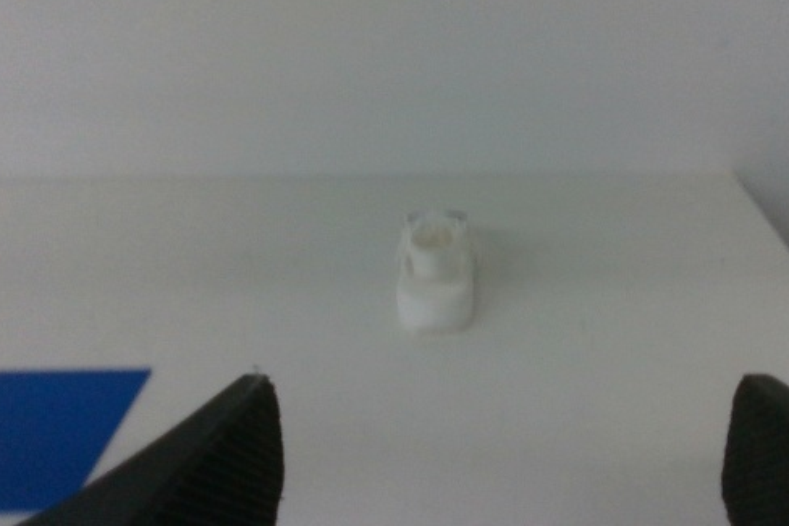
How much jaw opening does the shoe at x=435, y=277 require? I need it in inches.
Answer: 1.9 inches
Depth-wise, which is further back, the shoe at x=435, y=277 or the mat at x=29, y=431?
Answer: The shoe
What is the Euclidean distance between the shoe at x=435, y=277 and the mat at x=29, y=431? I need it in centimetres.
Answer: 22.5 centimetres
